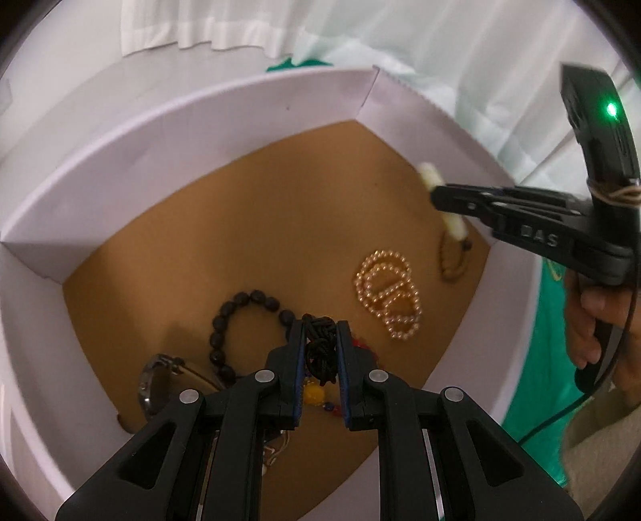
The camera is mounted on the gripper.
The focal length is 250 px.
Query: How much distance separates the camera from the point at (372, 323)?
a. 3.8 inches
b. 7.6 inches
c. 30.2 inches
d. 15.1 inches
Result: b
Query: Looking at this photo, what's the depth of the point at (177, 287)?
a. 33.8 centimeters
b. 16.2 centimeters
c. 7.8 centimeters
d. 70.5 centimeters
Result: b
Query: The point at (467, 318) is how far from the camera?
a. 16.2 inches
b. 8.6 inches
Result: b
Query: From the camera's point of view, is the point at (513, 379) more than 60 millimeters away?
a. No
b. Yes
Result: b
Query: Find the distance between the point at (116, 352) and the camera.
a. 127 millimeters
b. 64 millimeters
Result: a
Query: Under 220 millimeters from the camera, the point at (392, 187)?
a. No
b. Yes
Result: a
